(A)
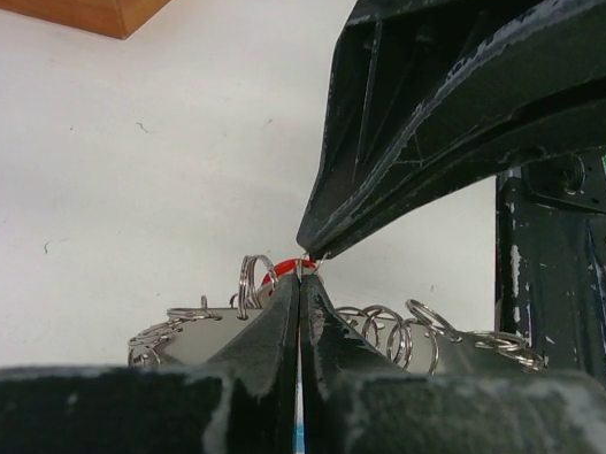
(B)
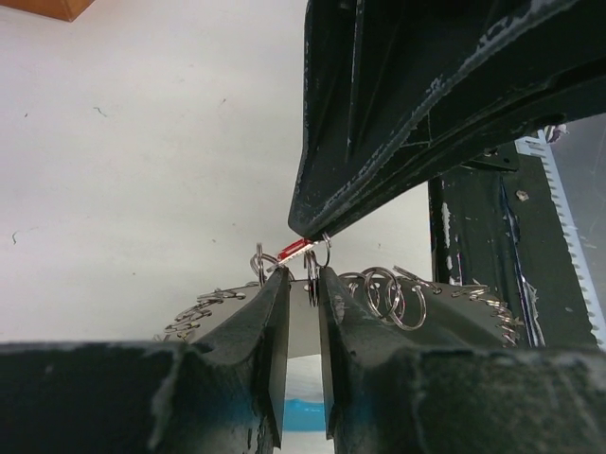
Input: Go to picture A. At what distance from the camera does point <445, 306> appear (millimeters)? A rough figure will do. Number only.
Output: 303
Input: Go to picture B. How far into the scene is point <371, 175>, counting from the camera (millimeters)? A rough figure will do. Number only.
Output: 100
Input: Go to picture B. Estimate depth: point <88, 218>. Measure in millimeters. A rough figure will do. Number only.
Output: 271
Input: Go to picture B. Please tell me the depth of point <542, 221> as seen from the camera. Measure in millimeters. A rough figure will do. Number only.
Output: 335
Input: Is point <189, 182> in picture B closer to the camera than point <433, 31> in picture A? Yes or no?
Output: no
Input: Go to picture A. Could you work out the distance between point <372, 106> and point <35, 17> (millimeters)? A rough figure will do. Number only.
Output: 502
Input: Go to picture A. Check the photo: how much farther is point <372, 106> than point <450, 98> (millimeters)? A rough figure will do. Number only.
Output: 34
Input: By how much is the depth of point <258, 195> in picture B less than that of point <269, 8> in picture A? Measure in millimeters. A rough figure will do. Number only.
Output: 233
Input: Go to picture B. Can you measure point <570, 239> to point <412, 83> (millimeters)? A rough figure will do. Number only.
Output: 325
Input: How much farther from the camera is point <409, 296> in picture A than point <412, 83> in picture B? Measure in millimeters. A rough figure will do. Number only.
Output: 216
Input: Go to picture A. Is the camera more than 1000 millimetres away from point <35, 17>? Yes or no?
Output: no
